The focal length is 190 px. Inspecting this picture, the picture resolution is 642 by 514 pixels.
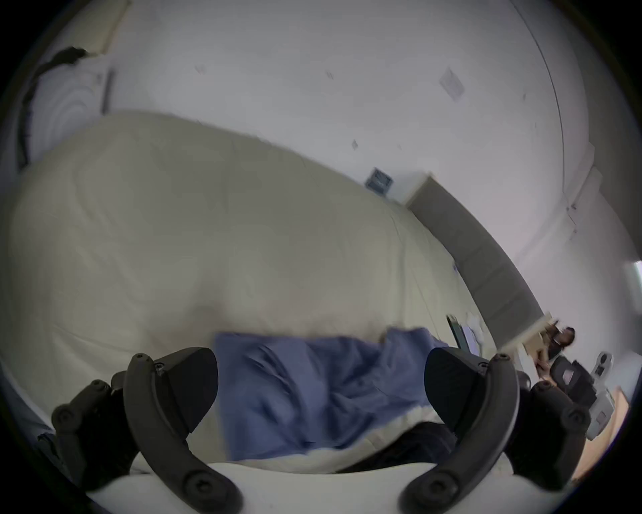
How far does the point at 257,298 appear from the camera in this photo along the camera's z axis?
0.980 feet

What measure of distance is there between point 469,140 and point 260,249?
5.404 feet

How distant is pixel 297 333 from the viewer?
0.29 meters

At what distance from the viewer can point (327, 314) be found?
1.158 ft

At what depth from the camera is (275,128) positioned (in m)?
0.86

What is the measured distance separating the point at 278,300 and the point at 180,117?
1.15m

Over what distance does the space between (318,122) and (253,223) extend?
82.1cm

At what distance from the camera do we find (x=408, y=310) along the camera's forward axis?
20.03 inches

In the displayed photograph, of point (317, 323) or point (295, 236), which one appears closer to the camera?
point (317, 323)

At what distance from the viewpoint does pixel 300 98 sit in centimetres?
76.7

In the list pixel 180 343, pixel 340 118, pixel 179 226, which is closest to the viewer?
pixel 180 343

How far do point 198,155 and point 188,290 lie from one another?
0.51 metres

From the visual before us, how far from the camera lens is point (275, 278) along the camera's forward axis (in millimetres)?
345

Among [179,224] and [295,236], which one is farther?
[295,236]

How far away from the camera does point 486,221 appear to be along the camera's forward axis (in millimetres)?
1480

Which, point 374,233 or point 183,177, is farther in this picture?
point 374,233

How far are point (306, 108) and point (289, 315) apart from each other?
1026 mm

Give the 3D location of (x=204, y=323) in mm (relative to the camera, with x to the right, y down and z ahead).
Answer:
(-163, 92, 223)

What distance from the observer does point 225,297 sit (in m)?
0.27

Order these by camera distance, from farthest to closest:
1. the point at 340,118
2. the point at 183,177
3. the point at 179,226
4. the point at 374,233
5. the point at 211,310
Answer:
the point at 340,118
the point at 374,233
the point at 183,177
the point at 179,226
the point at 211,310

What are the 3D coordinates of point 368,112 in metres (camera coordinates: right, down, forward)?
(0.272, -0.831, 0.865)

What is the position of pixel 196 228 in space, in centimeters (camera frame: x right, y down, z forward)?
(-24.3, -5.6, 31.6)

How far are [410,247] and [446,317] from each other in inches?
15.60
